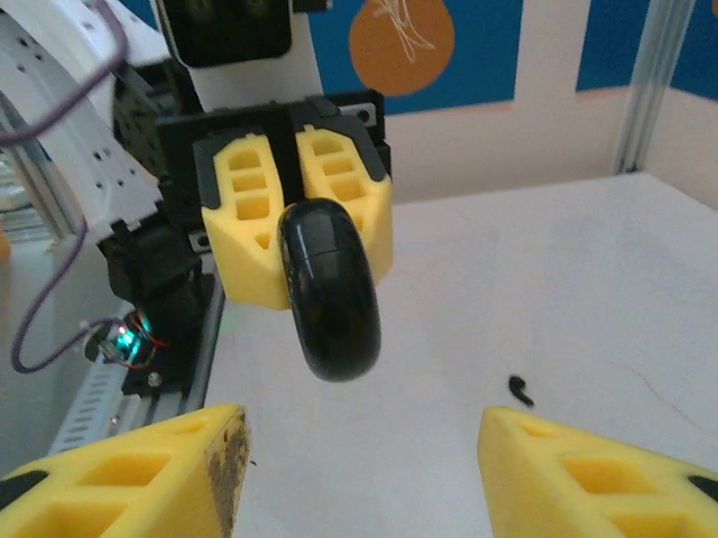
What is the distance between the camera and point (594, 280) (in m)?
0.525

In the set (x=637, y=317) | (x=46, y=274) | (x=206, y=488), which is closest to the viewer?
(x=206, y=488)

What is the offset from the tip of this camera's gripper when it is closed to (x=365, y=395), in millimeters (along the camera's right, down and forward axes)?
(8, 87, 323)

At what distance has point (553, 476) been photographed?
63 mm

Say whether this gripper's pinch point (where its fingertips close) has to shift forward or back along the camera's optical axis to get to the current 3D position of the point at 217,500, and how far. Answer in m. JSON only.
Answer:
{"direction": "back", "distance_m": 0.017}

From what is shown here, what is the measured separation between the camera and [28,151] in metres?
0.669

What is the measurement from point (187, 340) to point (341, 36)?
484 mm

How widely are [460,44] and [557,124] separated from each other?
0.236m

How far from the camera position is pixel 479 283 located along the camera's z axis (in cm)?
54.1

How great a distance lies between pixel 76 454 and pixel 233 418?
0.085 feet

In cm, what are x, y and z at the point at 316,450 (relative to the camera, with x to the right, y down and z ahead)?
(-3.3, 15.5, 37.2)

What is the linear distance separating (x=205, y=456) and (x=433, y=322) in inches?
17.10

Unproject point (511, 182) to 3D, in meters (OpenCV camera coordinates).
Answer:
(0.292, -0.160, 0.824)

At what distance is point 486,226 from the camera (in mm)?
649

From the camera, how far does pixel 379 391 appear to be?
0.417m

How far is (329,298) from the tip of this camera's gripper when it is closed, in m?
0.029

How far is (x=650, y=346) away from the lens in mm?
432

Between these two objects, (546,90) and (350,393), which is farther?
(546,90)

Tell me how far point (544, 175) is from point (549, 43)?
0.232 m

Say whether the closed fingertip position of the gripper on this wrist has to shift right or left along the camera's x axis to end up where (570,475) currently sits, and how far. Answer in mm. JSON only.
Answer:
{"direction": "right", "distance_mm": 30}

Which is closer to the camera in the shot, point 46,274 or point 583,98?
point 46,274

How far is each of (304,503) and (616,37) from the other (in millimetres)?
806

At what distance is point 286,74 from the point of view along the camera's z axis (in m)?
0.182

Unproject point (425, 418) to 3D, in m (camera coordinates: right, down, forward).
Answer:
(0.062, 0.134, 0.388)

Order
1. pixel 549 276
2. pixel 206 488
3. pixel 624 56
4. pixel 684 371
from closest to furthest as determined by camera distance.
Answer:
pixel 206 488 → pixel 684 371 → pixel 549 276 → pixel 624 56

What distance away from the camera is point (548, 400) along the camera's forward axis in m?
0.392

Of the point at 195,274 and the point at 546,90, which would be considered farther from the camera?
the point at 546,90
